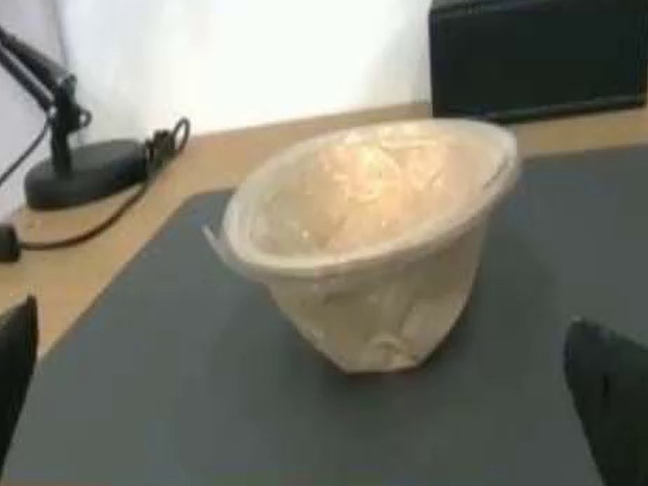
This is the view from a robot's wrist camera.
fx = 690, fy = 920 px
how far is it the spot at x=543, y=351 to the spot at x=166, y=447
A: 16.2 inches
B: 3.7 inches
C: 34.1 inches
D: 7.7 inches
D
distance camera the spot at x=81, y=310
A: 41.7 inches
B: 19.3 inches
C: 4.2 inches
D: 9.0 inches
B
How far does the camera sit from the spot at x=166, y=447?
A: 13.3 inches
B: 21.9 inches
A
Who's farther from the camera here, the spot at x=537, y=57 or the spot at x=92, y=38?
A: the spot at x=537, y=57
B: the spot at x=92, y=38
B
Which is further off, the spot at x=543, y=351 or the spot at x=312, y=474?
A: the spot at x=543, y=351
B: the spot at x=312, y=474
A
Depth to the spot at x=81, y=326, please.
A: 9.2 inches
B: 4.6 inches
C: 18.4 inches
D: 2.3 inches
C
